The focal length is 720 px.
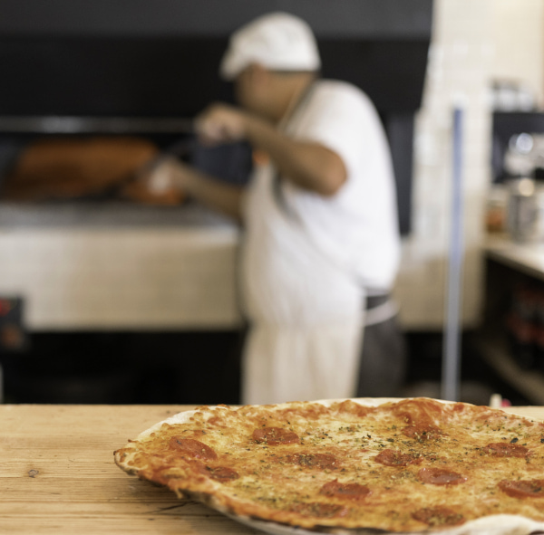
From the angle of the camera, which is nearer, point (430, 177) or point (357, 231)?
point (357, 231)

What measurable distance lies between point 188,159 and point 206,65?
1.30ft

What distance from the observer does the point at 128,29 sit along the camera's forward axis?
235cm

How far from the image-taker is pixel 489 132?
2.71m

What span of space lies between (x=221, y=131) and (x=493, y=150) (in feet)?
8.65

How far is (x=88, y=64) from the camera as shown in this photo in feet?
7.99

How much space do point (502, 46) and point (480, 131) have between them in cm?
319

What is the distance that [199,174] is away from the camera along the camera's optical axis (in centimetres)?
260

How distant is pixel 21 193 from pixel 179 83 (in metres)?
0.73

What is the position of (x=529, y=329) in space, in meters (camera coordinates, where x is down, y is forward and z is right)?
(0.21, 2.41, 0.86)

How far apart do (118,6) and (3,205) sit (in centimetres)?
86

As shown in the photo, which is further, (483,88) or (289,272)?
(483,88)

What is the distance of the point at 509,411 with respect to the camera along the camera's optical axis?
95 cm

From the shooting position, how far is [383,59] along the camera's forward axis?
2398 millimetres

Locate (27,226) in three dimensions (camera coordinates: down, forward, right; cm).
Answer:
(-15, 261, -89)

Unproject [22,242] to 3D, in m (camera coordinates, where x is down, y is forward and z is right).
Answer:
(-0.09, 2.58, -0.90)

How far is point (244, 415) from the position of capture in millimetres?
878

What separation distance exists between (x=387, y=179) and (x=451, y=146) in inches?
30.0

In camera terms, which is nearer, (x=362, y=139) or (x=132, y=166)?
(x=362, y=139)

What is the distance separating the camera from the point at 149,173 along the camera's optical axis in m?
2.51

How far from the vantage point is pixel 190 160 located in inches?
106
